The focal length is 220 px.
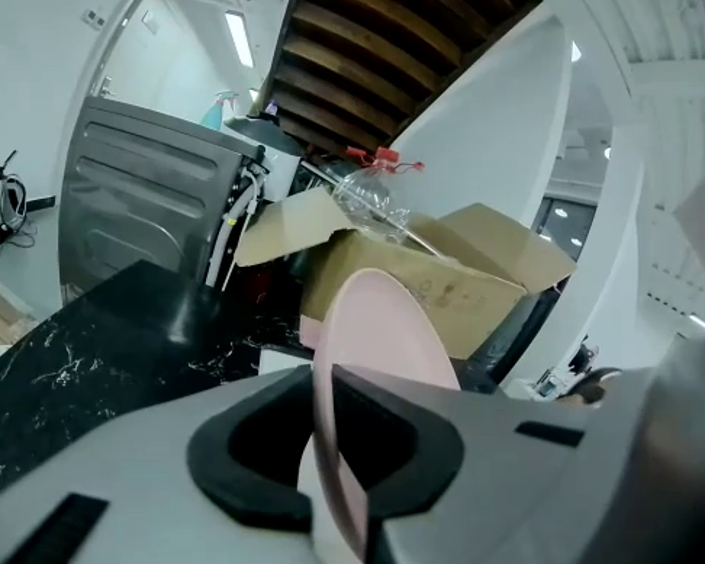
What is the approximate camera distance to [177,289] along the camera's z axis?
1.037 feet

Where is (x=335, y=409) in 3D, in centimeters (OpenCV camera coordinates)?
(-0.7, 6.3, 10.3)

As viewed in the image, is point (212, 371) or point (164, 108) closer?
point (212, 371)

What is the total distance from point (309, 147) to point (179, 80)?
6.185 ft

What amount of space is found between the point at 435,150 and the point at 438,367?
1731 millimetres

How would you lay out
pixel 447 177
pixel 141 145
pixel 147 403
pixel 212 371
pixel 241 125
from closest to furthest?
pixel 147 403
pixel 212 371
pixel 141 145
pixel 241 125
pixel 447 177

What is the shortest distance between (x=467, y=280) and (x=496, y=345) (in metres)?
0.981

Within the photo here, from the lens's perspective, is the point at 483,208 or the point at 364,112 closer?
the point at 483,208

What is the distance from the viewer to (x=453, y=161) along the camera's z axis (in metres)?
1.273

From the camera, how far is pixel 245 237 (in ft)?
1.610

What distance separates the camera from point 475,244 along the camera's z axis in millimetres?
813

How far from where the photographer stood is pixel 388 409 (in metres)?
0.071

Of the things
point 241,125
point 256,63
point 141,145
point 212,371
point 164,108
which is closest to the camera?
point 212,371

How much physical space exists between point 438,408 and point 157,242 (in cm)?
62.3

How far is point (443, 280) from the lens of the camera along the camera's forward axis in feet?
1.616

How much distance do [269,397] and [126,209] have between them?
61.6 centimetres

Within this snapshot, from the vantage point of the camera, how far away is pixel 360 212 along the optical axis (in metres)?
0.540

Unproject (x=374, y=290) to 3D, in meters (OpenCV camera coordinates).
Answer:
(0.019, 0.007, 0.183)

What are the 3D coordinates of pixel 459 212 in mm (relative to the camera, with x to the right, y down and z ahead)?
(526, -324, 1008)

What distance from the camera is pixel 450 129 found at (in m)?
1.354

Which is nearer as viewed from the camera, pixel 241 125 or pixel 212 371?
pixel 212 371

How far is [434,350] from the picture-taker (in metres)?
0.208

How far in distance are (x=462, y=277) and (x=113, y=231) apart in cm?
87.6
